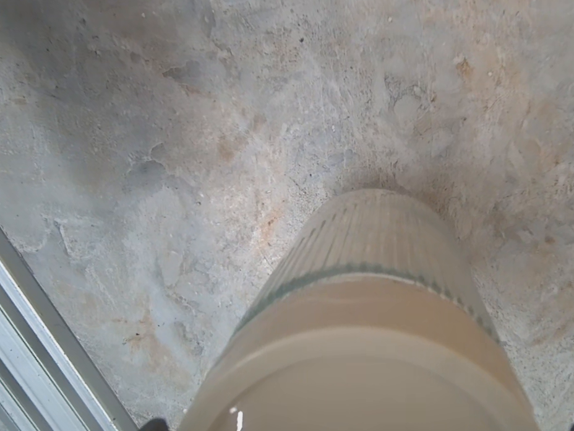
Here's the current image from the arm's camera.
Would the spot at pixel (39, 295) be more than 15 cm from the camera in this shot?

yep

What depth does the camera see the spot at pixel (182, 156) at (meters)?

The camera is 0.235 m from the spot at pixel (182, 156).

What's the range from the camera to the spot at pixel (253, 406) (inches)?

About 3.4 in from the camera.

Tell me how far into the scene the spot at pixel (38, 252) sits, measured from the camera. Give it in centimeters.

Somewhere near 27.1 cm.

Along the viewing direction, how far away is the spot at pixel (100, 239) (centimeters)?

Depth: 26.0 cm.

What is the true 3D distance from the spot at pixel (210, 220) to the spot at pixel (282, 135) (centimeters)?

Somewhere around 6.0 cm.

